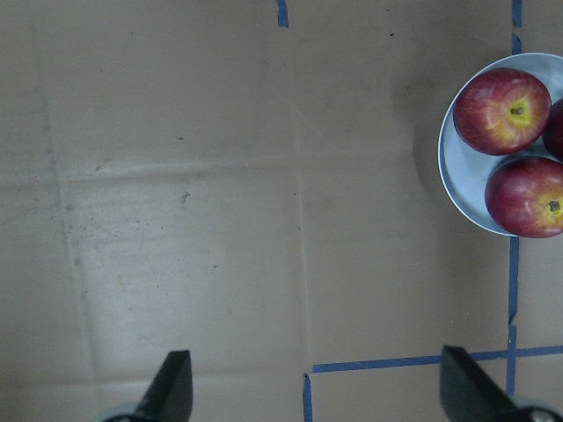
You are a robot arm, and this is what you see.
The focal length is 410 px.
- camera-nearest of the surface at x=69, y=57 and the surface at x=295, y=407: the surface at x=69, y=57
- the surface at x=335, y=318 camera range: 460 mm
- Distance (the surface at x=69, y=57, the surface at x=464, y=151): 416 mm
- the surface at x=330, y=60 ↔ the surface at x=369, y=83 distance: 46 mm
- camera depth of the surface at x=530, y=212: 375 mm
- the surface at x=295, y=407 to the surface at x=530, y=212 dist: 329 mm
